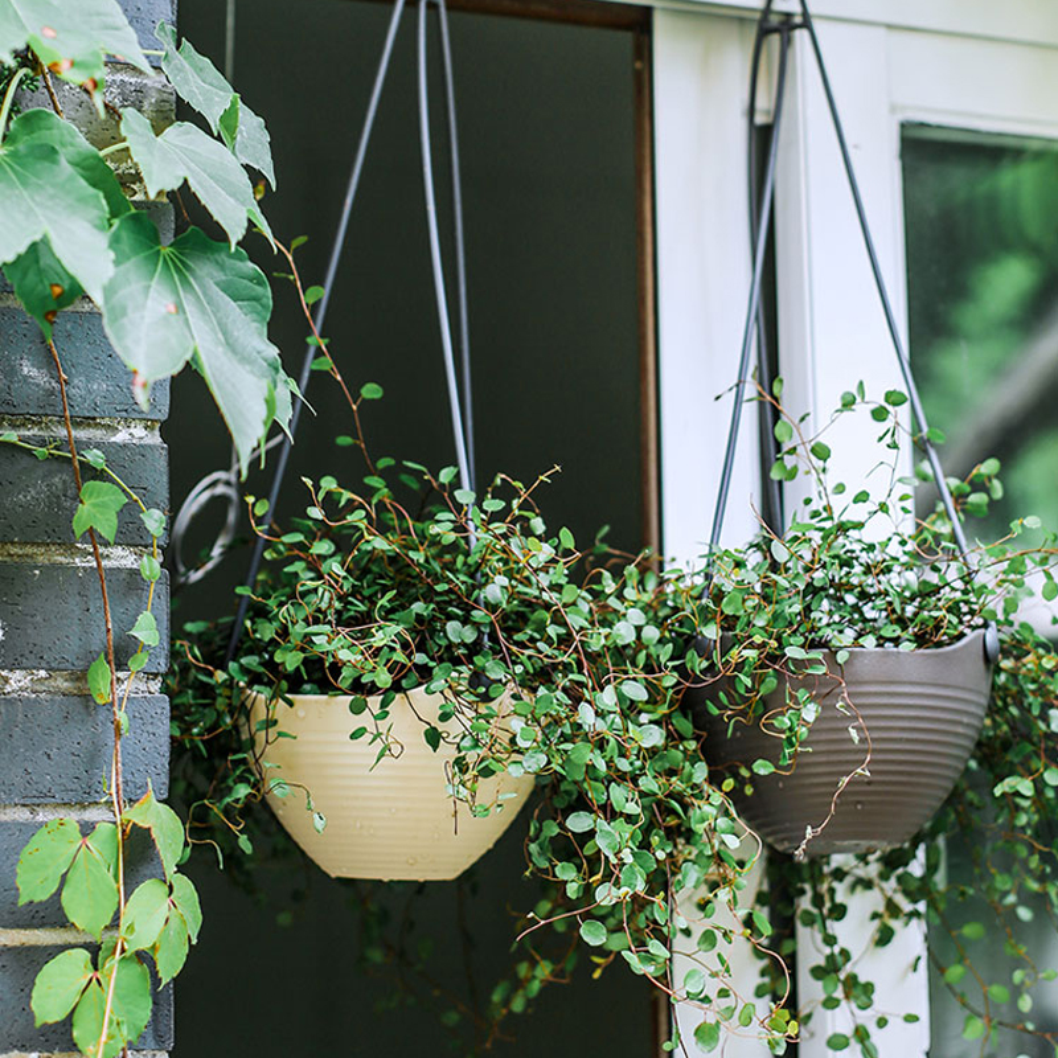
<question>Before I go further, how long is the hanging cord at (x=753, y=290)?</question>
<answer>0.44 m.</answer>
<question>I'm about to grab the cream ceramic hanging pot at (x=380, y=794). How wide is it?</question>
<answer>0.18 m.</answer>
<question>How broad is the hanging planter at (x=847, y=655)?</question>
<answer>0.21 m.</answer>
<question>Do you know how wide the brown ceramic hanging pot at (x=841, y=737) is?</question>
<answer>0.19 m.</answer>
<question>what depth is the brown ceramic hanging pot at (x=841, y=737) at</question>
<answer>1.43 m.</answer>
